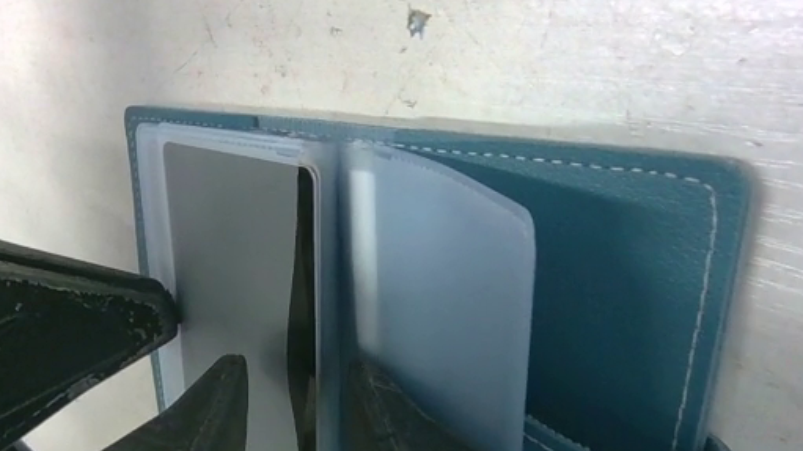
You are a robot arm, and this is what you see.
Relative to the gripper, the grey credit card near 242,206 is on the left.
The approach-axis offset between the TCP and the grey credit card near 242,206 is 3.0 centimetres.
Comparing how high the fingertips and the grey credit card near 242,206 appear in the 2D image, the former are lower.
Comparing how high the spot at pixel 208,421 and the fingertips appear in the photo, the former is lower.
